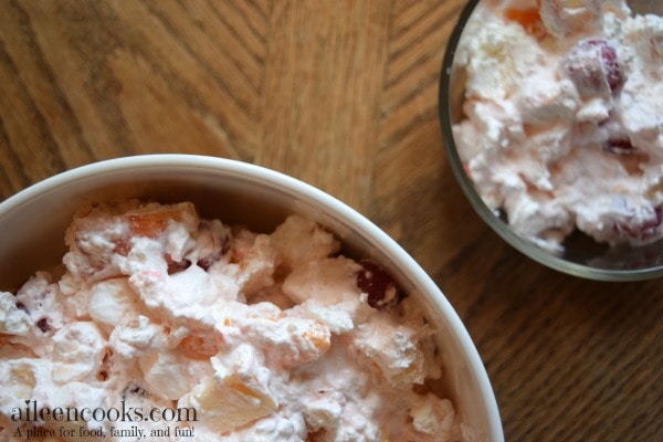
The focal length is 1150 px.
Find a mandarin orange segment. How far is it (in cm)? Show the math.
Position in the image: (153, 221)
Edge pixels: (129, 227), (181, 213)
Apparent span = √((181 - 129)² + (227 - 213)²) = 54 px
Actual span ≈ 1.6 cm
Distance from the camera = focal length · actual span / apparent span = 1150 · 1.6 / 54 = 34.1 cm
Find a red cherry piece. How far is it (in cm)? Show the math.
Position in the image: (595, 67)
Edge pixels: (574, 46), (618, 91)
Apparent span = √((618 - 574)² + (91 - 46)²) = 63 px
Actual span ≈ 2.0 cm
Distance from the camera = focal length · actual span / apparent span = 1150 · 2.0 / 63 = 36.5 cm
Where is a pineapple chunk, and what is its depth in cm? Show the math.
Position in the image: (233, 392)
Edge pixels: (201, 418), (263, 367)
Apparent span = √((263 - 201)² + (418 - 367)²) = 80 px
Actual span ≈ 2.3 cm
Distance from the camera = focal length · actual span / apparent span = 1150 · 2.3 / 80 = 33.1 cm
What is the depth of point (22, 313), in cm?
34.1
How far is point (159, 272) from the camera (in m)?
0.34
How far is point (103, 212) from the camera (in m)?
0.35
